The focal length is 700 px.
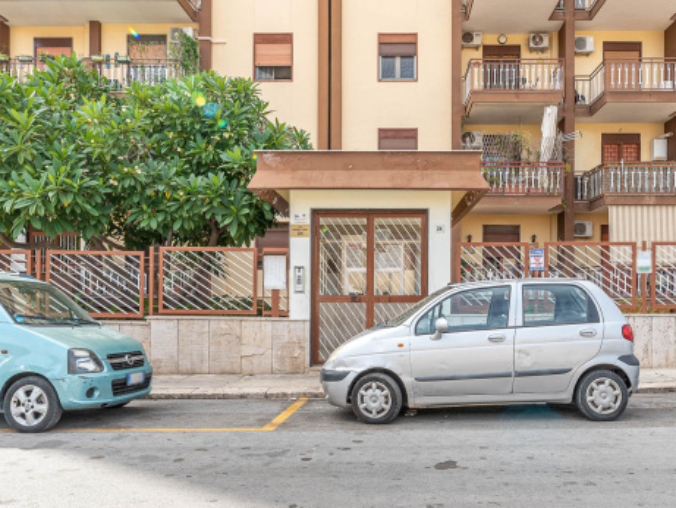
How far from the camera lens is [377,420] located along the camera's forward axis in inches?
321

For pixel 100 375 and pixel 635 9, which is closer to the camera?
pixel 100 375

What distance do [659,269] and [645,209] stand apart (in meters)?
8.57

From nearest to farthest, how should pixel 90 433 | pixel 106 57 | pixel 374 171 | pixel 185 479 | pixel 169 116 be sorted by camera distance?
1. pixel 185 479
2. pixel 90 433
3. pixel 374 171
4. pixel 169 116
5. pixel 106 57

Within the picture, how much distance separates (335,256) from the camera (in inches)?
489

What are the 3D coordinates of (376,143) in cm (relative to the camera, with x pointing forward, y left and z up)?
(2174, -119, 338)

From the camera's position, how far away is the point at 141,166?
45.3ft

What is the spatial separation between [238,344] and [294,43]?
1244 cm

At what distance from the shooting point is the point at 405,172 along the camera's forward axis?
12027 mm

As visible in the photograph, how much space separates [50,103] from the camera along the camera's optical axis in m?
14.7

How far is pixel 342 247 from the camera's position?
1239cm

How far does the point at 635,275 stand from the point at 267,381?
6.93m

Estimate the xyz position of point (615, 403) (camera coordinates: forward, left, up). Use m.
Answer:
(8.18, -3.29, -1.77)

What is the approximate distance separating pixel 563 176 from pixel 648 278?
28.9 ft

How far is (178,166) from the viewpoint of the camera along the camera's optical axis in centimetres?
1365

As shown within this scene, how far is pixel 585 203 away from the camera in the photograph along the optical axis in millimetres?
21395

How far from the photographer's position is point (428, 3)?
71.7 ft

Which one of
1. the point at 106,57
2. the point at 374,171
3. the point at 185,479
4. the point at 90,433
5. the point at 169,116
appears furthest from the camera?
the point at 106,57

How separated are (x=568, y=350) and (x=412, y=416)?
2045 millimetres

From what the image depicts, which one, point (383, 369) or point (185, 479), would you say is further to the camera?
point (383, 369)

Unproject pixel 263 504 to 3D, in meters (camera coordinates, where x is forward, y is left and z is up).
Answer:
(5.13, 0.55, -1.84)

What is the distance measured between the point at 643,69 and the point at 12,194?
1747 cm

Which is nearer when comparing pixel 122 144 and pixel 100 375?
pixel 100 375
